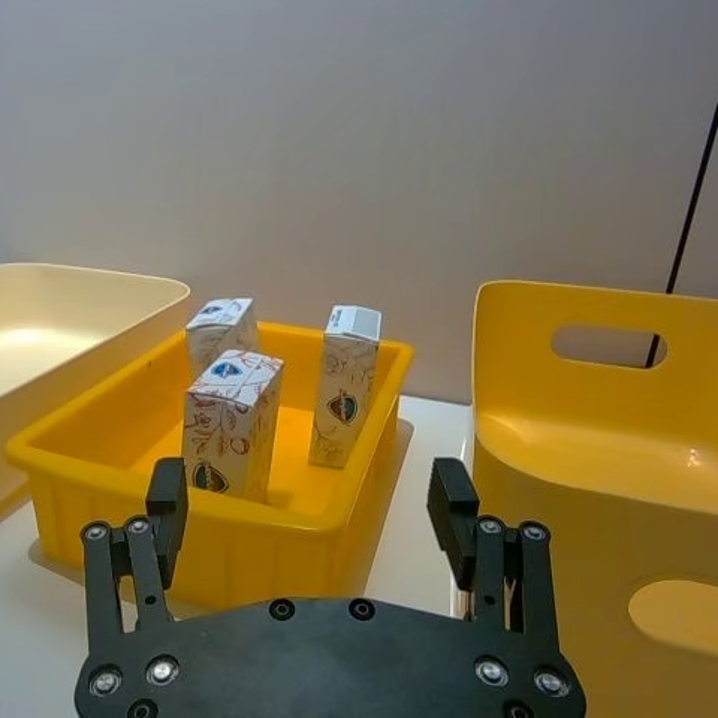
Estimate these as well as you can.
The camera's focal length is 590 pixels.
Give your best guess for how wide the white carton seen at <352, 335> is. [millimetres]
33 millimetres

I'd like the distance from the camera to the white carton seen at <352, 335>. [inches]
14.6 inches

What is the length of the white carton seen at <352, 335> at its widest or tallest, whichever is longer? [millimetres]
111 millimetres

